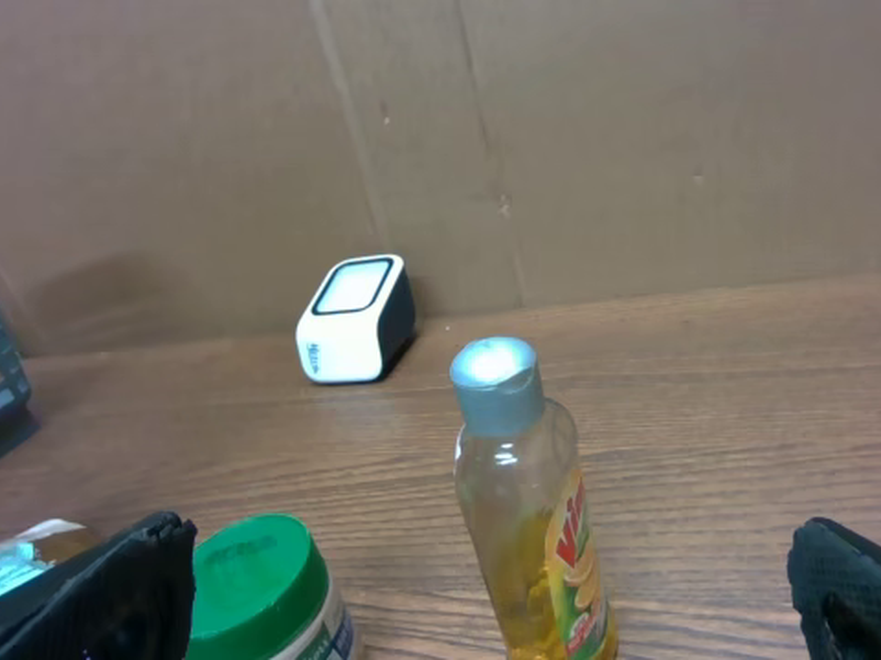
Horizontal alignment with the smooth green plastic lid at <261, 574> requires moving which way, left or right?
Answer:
Left, that's it.
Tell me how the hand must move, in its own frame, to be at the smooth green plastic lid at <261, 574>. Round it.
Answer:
Go 10 centimetres left, 13 centimetres down and 11 centimetres forward.
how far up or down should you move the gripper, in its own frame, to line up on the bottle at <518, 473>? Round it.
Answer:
The up/down move of the end effector in its own frame that lines it up with the bottle at <518, 473> is 6 centimetres down.
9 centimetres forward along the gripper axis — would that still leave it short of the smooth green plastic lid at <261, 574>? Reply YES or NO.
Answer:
YES
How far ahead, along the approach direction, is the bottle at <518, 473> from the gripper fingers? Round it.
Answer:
10 centimetres ahead.
